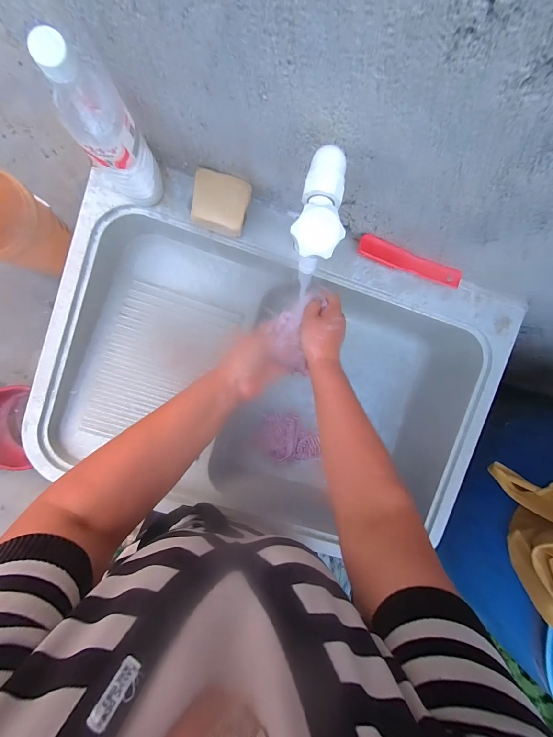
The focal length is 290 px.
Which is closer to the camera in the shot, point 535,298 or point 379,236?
point 379,236

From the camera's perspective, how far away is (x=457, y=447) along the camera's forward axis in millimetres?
581

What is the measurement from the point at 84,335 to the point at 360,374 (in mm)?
619

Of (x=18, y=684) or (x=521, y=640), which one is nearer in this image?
(x=18, y=684)

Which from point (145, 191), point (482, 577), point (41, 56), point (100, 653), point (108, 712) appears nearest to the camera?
point (108, 712)

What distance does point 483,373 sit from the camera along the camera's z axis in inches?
22.21

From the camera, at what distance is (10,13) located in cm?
28.7

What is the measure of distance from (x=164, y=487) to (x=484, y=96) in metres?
0.476

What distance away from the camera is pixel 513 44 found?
19.1 centimetres

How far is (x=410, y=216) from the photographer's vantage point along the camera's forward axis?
41.1 cm

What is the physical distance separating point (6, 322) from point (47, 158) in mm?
882

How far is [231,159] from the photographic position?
41.3 centimetres

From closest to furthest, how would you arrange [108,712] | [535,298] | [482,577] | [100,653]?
[108,712] → [100,653] → [535,298] → [482,577]

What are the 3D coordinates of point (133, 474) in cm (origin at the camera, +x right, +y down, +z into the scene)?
(-15.6, 11.6, 31.3)

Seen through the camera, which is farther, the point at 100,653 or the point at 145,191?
the point at 145,191

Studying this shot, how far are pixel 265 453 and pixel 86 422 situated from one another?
14.99 inches

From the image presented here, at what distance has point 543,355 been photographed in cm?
88.9

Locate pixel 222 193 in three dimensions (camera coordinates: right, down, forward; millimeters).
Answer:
(-83, -268, 440)

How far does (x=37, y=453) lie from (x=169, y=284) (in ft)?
1.255

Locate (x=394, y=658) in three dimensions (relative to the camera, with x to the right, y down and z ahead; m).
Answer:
(0.088, 0.216, 0.213)

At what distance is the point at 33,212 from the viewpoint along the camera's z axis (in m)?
1.145

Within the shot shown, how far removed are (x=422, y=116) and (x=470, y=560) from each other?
0.809m

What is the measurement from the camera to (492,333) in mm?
560
